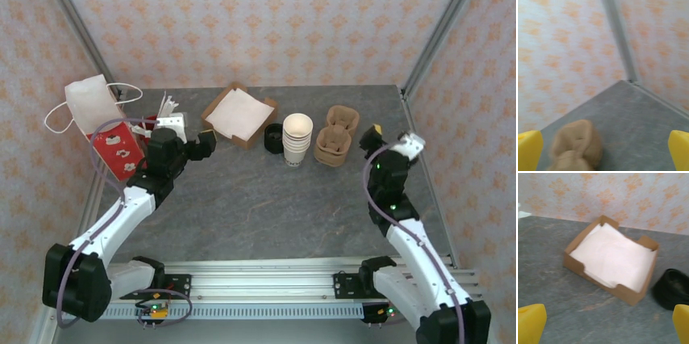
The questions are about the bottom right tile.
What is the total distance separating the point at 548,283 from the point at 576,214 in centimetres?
27.0

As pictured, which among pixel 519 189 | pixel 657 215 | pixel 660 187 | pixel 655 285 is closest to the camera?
pixel 655 285

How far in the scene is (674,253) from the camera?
1.705 ft

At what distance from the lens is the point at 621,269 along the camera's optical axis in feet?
1.21

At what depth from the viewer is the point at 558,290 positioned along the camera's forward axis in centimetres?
31.8

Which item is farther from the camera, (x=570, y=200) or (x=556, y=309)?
(x=570, y=200)

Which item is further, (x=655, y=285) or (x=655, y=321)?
(x=655, y=285)

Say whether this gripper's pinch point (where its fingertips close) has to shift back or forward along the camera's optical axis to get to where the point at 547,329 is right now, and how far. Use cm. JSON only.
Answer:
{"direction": "forward", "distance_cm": 17.0}

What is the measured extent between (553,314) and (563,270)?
108 millimetres

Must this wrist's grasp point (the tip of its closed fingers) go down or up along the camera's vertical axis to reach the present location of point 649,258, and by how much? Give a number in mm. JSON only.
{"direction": "up", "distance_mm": 34}

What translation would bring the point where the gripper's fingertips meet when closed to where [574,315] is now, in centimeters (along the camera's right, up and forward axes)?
(-6.4, -8.5, 19.8)

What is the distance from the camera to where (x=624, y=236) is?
467 mm

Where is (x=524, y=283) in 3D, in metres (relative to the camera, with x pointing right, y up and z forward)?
(-0.172, -0.056, 0.309)

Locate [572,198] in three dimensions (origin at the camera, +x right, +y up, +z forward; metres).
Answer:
(-0.098, 0.189, 0.445)

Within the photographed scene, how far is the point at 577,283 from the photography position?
34.0 centimetres

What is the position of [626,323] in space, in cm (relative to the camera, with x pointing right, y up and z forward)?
(5.1, -14.4, 30.7)

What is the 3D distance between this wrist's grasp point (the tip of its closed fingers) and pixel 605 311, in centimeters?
23.6

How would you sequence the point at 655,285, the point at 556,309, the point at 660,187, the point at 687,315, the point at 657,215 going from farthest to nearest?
the point at 657,215
the point at 660,187
the point at 655,285
the point at 556,309
the point at 687,315

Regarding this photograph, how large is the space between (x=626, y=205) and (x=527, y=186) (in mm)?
310

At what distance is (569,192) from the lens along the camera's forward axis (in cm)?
42.8

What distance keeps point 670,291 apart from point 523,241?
0.39 metres

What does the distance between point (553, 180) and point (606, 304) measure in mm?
368

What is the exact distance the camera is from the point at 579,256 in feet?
1.20

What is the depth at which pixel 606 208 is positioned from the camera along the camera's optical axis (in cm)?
48.4

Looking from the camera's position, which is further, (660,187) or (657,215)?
(657,215)

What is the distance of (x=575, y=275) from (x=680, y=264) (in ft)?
1.21

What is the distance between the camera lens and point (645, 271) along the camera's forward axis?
0.38 meters
